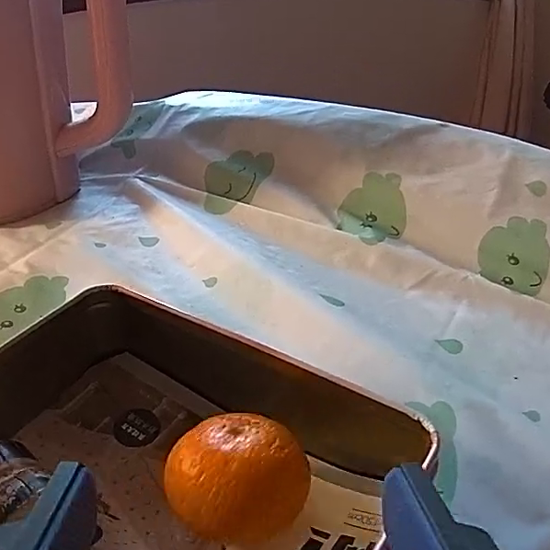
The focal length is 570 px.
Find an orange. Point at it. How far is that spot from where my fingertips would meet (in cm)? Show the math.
Where the fingertips would meet: at (241, 480), depth ≈ 12.9 cm
Orange: at (237, 477), depth ≈ 16.2 cm
Ahead = object depth - fingertip depth = 16.2 - 12.9 = 3.3 cm
Right of the fingertips ≈ -0.1 cm
Down from the fingertips ≈ 0.8 cm
Total distance = √(ahead² + right² + down²) = √(3.3² + (-0.1)² + 0.8²) = 3.4 cm
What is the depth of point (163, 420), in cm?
22.4
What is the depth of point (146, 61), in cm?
115.4
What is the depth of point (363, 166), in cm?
34.5
